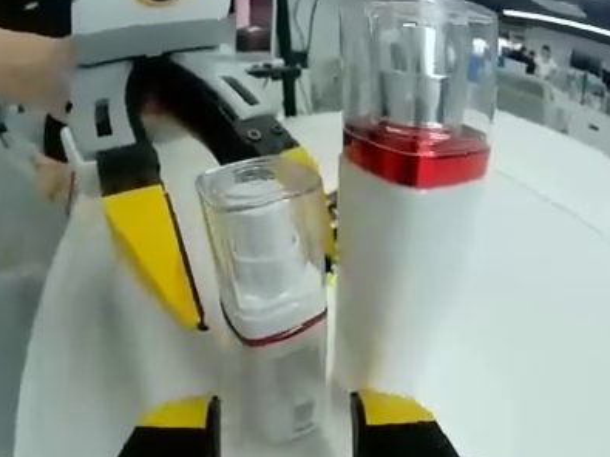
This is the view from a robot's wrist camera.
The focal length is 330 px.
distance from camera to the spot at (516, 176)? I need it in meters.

The depth is 0.405 m.

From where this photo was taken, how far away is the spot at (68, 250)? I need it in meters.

It's about 0.285 m away.

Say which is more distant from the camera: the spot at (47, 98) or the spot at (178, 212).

The spot at (178, 212) is the farther one.

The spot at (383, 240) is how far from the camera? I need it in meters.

The camera is 0.089 m from the spot at (383, 240).

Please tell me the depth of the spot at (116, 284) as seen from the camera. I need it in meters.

It's about 0.235 m away.

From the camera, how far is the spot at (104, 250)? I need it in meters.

Roughly 0.281 m from the viewpoint.

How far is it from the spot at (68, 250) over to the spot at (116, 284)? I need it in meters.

roughly 0.112 m

